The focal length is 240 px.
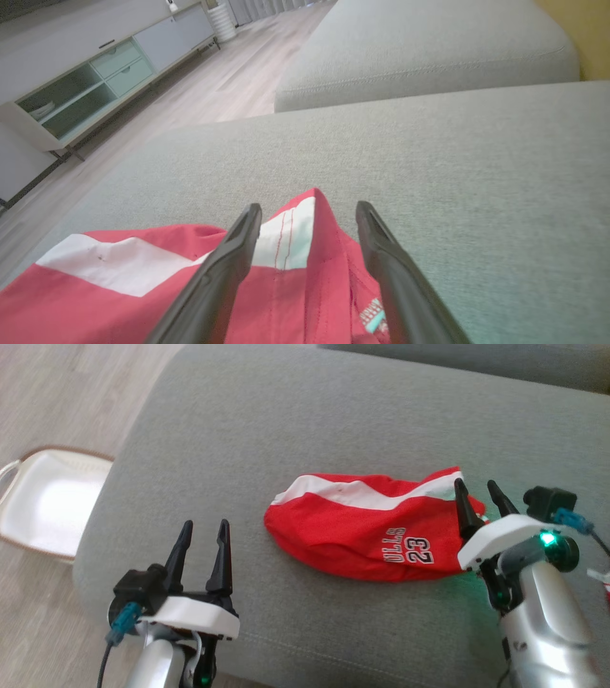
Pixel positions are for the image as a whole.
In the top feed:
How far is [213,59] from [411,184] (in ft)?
9.522

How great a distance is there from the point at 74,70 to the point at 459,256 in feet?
7.867

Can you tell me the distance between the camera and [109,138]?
1.770m

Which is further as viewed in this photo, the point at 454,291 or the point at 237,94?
the point at 237,94

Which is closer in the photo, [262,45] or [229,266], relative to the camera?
[229,266]

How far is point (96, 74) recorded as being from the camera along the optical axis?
1.679 metres

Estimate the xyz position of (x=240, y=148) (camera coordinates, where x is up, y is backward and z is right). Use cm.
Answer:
(5.7, -31.1, -8.7)

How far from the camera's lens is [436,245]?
5.63 inches

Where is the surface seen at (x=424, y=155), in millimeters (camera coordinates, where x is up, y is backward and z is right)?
(30, -197, 100)

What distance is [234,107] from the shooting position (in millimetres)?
1410

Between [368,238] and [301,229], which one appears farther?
[301,229]

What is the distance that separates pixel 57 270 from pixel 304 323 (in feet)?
0.601

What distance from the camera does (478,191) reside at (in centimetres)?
15.8

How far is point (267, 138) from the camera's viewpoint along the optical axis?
30.7 cm

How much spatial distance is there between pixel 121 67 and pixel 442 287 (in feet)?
8.173

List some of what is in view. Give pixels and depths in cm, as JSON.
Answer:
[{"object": "low cabinet", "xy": [95, 72], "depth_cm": 165.4}]

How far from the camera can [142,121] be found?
1.810 metres

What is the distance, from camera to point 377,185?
189 millimetres
